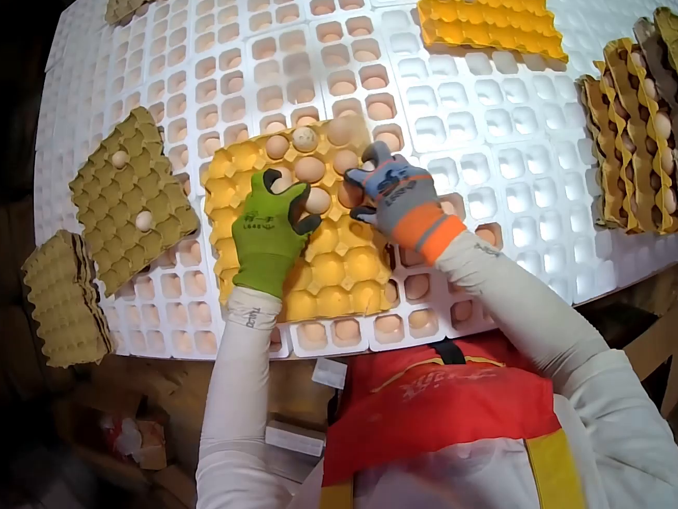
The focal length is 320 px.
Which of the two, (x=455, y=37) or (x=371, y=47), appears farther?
(x=371, y=47)

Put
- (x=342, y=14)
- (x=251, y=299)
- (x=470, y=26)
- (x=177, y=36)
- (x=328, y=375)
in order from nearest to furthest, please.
(x=251, y=299)
(x=470, y=26)
(x=342, y=14)
(x=177, y=36)
(x=328, y=375)

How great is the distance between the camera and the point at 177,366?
4.736ft

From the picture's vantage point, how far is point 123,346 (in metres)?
0.579

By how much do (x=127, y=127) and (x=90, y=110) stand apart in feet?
0.764

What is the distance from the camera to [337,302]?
490 mm

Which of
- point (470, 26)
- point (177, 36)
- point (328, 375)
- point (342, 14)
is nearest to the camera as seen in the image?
point (470, 26)

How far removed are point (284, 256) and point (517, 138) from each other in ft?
1.406

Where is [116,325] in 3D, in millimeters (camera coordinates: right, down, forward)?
(-494, 174, 580)

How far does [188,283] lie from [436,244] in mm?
451

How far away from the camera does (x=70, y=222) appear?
22.84 inches

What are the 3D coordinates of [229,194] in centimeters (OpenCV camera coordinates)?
(-17.6, -9.6, 48.7)

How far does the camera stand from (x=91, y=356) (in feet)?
1.706

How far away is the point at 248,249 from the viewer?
37.5 cm

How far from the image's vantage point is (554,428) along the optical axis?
17.6 centimetres

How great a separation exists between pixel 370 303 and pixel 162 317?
40.0cm

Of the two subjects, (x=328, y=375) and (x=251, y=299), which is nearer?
(x=251, y=299)

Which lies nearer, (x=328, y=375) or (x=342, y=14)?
(x=342, y=14)

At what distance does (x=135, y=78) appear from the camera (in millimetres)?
532

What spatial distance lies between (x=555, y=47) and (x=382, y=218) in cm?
50.3

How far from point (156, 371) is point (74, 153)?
1.300m

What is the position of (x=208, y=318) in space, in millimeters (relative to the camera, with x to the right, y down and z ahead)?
(-245, 125, 560)

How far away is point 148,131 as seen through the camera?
497mm
